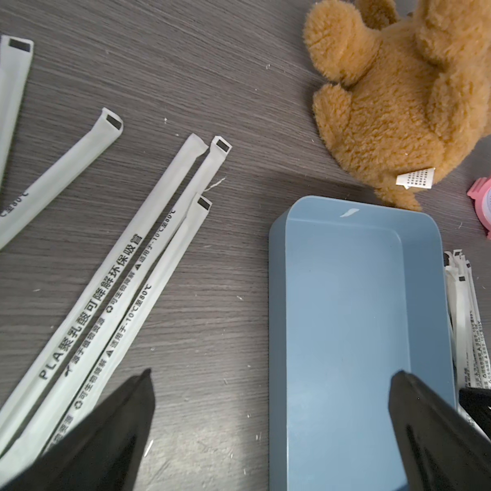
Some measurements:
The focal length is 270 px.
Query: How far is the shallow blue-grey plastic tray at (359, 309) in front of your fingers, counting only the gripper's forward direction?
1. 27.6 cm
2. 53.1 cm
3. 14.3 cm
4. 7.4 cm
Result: 3
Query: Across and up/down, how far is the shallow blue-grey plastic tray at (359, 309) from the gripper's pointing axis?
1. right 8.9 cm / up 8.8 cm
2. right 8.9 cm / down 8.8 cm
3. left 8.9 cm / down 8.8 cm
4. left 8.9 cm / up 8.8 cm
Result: 2
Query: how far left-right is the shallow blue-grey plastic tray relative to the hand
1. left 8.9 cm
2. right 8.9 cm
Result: 2
